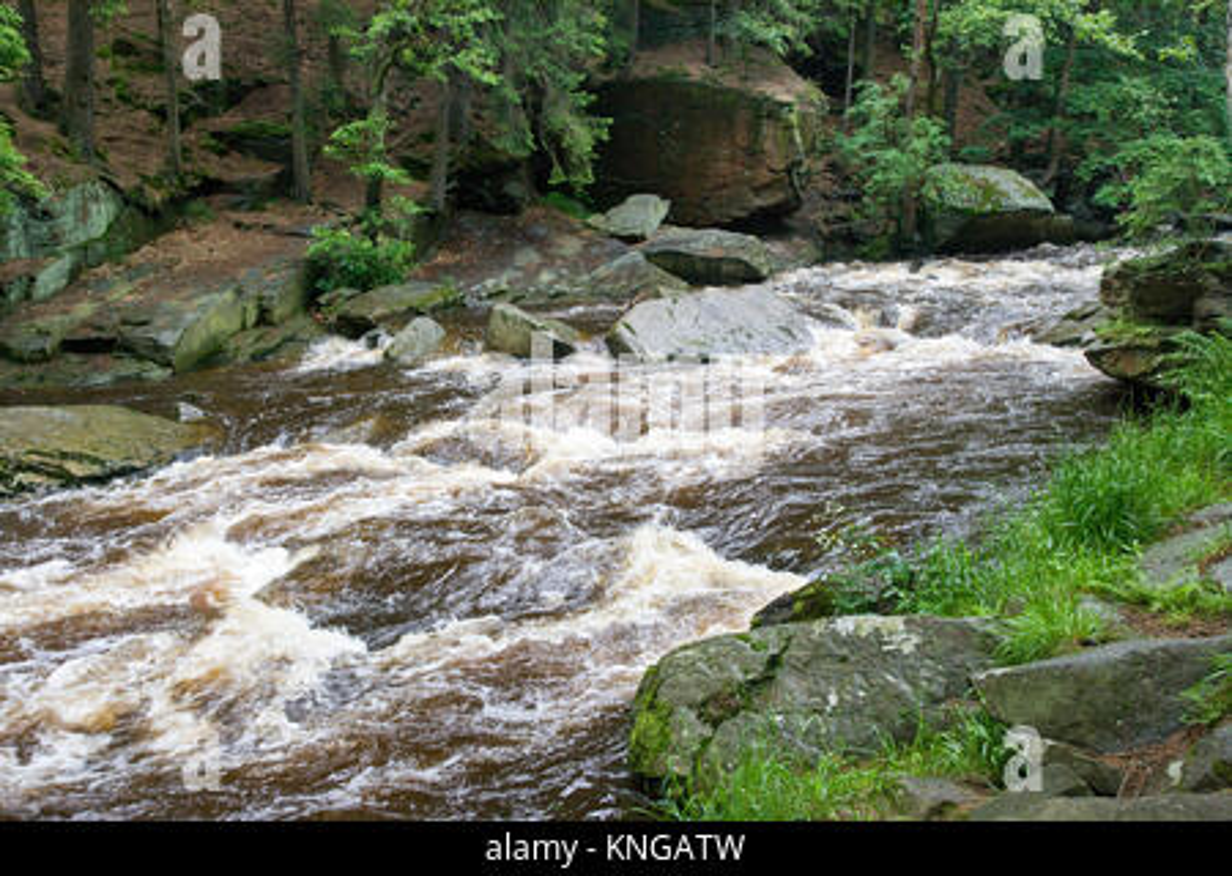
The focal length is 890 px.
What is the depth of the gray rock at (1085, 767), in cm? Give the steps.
Opposite edges: (1041, 765), (1122, 779)
Actual size: about 30.9 cm
Size in the image = sqrt((1122 - 1041)^2 + (779 - 765)^2) = 82 px
Distance = focal length * actual size / size in the image = 890 * 30.9 / 82 = 335.4 cm
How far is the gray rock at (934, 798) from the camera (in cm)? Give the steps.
Opposite edges: (895, 791), (985, 791)
Actual size: about 33.2 cm
Size in the image = 985 - 895 = 90 px
Distance = focal length * actual size / size in the image = 890 * 33.2 / 90 = 328.3 cm
